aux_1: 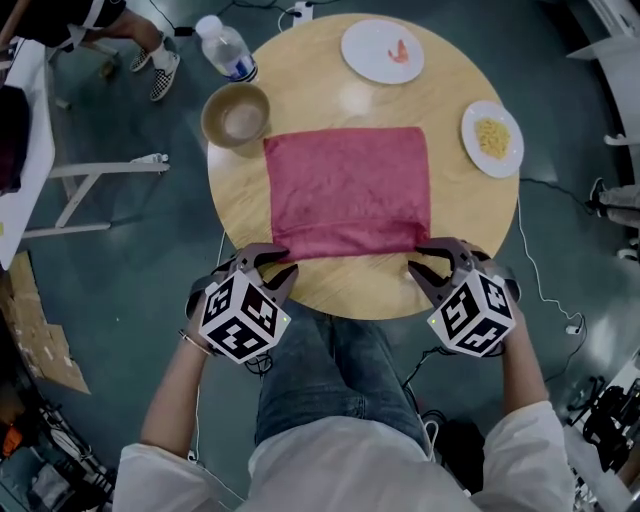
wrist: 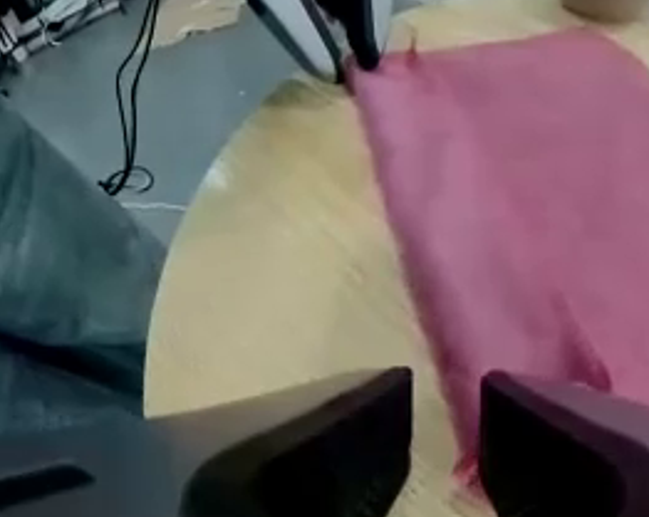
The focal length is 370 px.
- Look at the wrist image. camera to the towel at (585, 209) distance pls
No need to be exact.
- 146 mm.
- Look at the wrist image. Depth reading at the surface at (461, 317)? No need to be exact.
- 144 mm.
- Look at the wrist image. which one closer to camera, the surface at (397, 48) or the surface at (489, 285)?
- The surface at (489, 285).
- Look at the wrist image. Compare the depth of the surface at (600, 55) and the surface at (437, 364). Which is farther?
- The surface at (600, 55).
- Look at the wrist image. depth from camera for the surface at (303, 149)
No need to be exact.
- 222 mm.
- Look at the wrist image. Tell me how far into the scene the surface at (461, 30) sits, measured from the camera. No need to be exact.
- 254 mm.
